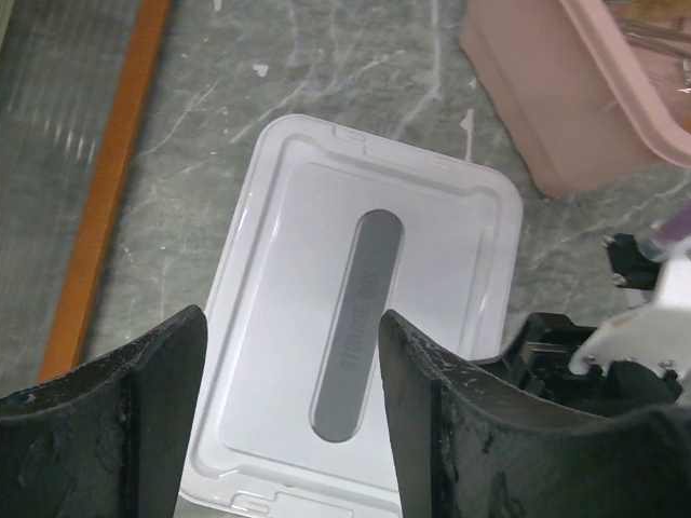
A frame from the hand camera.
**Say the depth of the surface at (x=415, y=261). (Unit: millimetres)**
Maybe 369 mm.

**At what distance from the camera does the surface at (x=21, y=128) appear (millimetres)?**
336 mm from the camera.

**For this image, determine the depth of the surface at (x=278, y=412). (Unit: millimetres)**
331 mm or so.

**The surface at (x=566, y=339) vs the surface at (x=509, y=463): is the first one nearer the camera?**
no

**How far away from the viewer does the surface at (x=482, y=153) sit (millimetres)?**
Its depth is about 397 mm.

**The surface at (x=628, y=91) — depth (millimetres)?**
Estimated at 255 mm.

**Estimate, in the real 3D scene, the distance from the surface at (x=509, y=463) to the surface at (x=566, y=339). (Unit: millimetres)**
Just about 198 mm.

